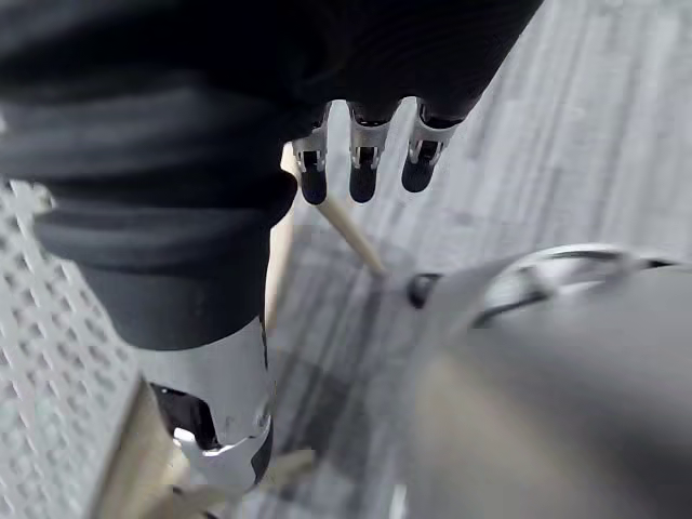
Question: Is the spot at (172, 332) nearer to the point the photo was taken from than the spot at (480, 456)?
Answer: Yes.

Question: Is the spot at (185, 327) nearer to the point the photo was taken from than the spot at (602, 129)?
Answer: Yes.

Question: Is the spot at (656, 358) nearer to the point the photo was taken from than the spot at (262, 388)?
Answer: No.

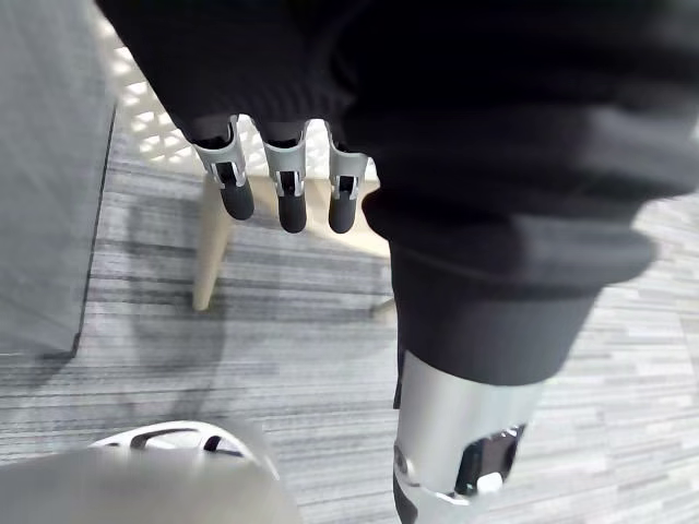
Question: Is the spot at (84, 240) nearer to the point the photo was taken from than the spot at (617, 253)?
Answer: No.

Question: Is the spot at (119, 147) nearer to the point the photo was taken from than the spot at (636, 146)?
Answer: No.

Question: Is the spot at (522, 168) nearer to the point the photo was taken from than the spot at (301, 305)?
Answer: Yes.

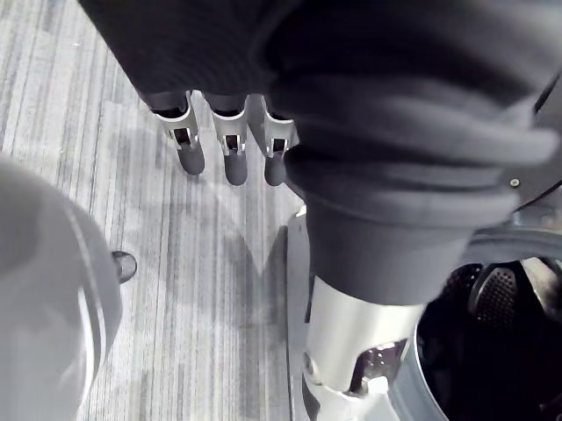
Question: Is the spot at (363, 79) nearer to the point the photo was taken from than the spot at (19, 47)?
Answer: Yes.

Question: Is the spot at (182, 195) nearer to the point the photo was taken from than the spot at (394, 219)?
Answer: No.

Question: Is the spot at (123, 96) nearer to the point the photo was taken from than the spot at (394, 207)?
Answer: No.

